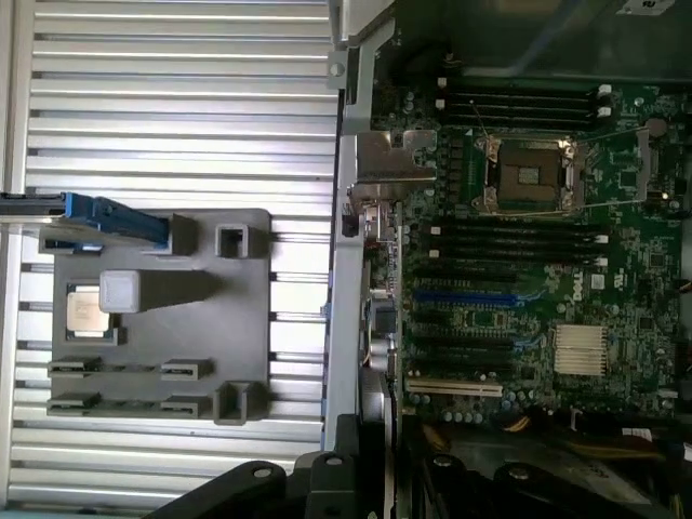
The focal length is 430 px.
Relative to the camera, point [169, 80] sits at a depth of 0.426 meters.
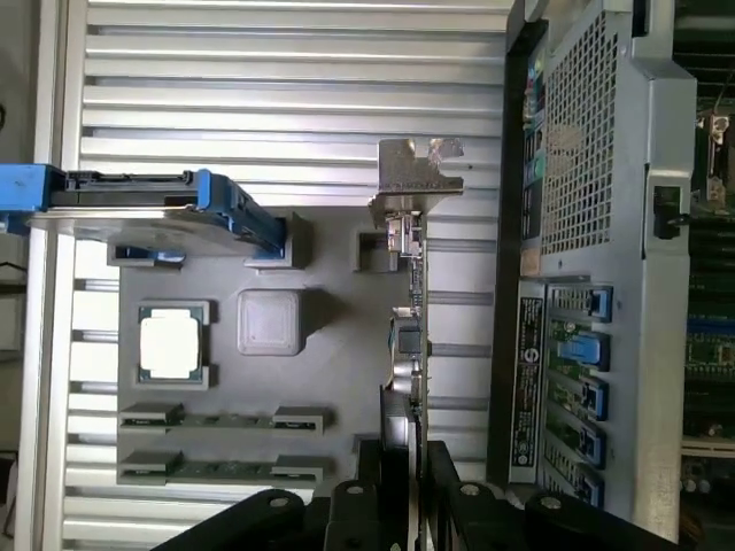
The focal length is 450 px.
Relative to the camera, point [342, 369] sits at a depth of 0.327 meters.
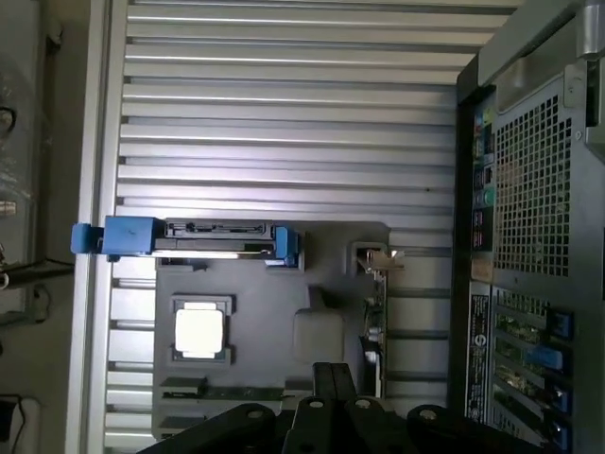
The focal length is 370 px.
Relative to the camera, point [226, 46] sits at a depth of 0.364 meters.
